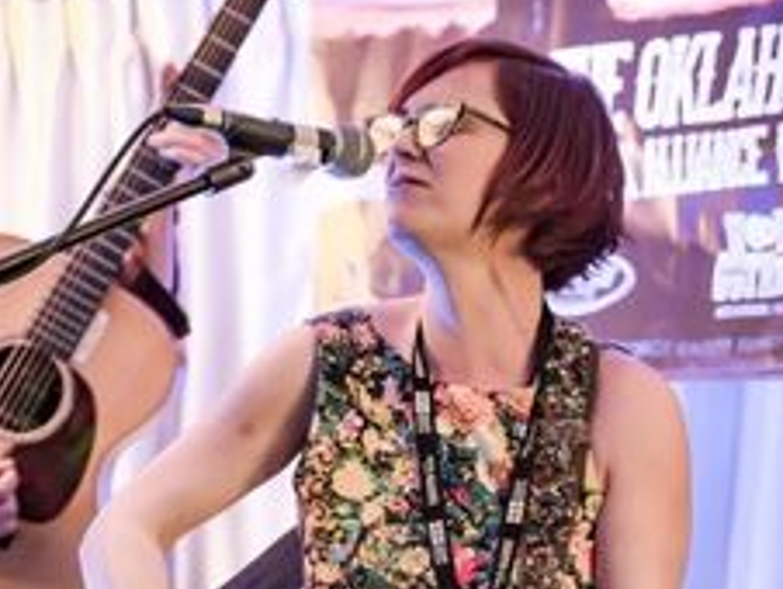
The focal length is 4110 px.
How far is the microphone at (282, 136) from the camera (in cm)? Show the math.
Opposite edges: (168, 120), (375, 150)
Real size across the line of sight ≈ 18.0 cm
Size in the image = √((375 − 168)² + (150 − 120)²) = 209 px
Depth = focal length × real size ÷ size in the image = 4110 × 18.0 ÷ 209 = 354.0 cm
